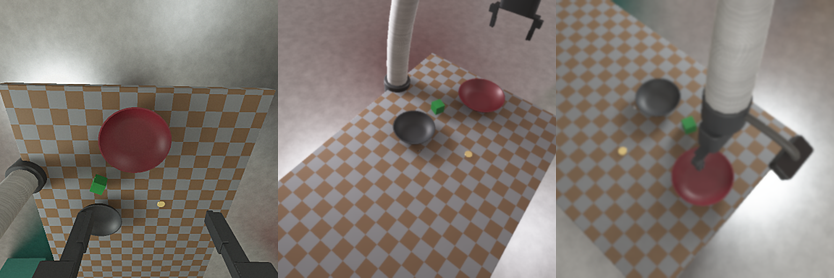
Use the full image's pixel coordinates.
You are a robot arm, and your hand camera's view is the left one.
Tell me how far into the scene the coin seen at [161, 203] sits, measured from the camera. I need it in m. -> 0.459 m
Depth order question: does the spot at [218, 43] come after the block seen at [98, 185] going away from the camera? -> yes
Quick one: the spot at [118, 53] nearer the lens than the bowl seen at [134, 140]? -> no
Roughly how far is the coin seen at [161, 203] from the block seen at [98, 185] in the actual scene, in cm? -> 18.8 cm
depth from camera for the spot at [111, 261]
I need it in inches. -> 22.7 in
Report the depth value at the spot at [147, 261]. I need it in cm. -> 58.4 cm
